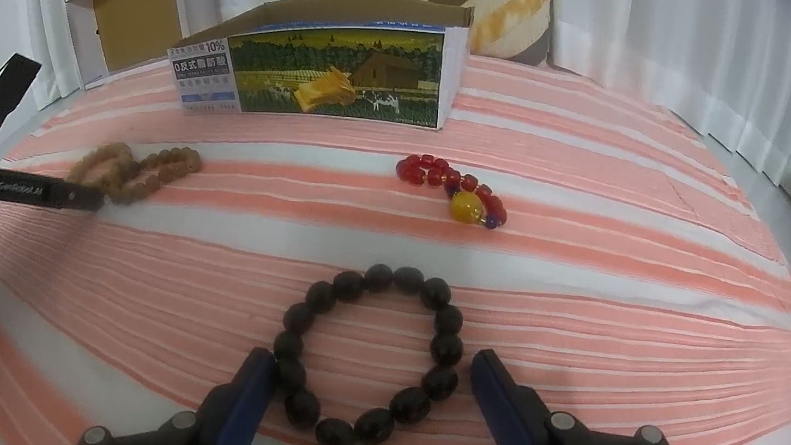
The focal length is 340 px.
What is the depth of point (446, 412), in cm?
10.7
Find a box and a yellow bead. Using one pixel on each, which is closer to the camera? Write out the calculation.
Box: at (387, 59), depth ≈ 21.3 cm
Yellow bead: at (465, 206), depth ≈ 16.9 cm
Compare the depths: 16.9 < 21.3
Closer to the camera: yellow bead
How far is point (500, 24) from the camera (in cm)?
41.5
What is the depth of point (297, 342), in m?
0.12
